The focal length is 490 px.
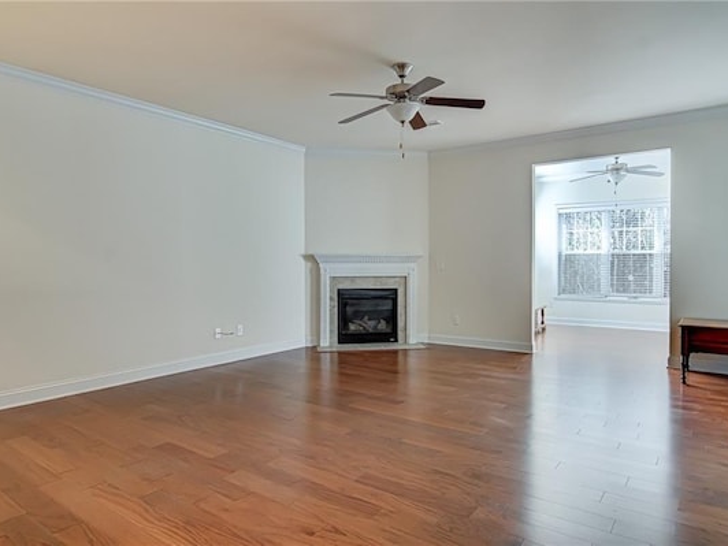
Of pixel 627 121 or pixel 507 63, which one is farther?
pixel 627 121

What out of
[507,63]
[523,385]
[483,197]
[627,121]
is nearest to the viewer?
[507,63]

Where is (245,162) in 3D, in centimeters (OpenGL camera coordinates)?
(-140, 131, -579)

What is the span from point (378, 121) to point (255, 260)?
2196 millimetres

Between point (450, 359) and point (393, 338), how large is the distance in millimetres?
1218

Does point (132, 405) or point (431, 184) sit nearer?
point (132, 405)

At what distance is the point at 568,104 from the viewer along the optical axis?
475 cm

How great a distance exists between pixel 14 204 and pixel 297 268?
10.7 feet

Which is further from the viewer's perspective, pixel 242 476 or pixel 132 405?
pixel 132 405

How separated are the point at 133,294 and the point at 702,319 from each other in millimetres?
5675

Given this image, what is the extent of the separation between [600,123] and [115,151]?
508cm

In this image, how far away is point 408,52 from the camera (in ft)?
11.5

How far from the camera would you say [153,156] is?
486 cm

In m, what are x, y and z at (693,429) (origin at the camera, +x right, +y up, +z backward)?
(2.23, -1.06, -3.27)

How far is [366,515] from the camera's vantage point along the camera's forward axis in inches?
86.4

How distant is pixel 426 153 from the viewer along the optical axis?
6.90 metres

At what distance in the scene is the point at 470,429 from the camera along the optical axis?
10.8 ft

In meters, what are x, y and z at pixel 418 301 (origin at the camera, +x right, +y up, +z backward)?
(0.77, -0.41, -6.90)

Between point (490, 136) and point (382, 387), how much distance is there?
3.45 meters

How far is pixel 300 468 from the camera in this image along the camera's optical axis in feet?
8.85

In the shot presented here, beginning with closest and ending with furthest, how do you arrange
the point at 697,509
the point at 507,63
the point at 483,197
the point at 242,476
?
the point at 697,509 < the point at 242,476 < the point at 507,63 < the point at 483,197

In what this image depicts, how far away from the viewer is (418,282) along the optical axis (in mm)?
6904

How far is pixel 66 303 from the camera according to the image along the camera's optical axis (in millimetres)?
4189
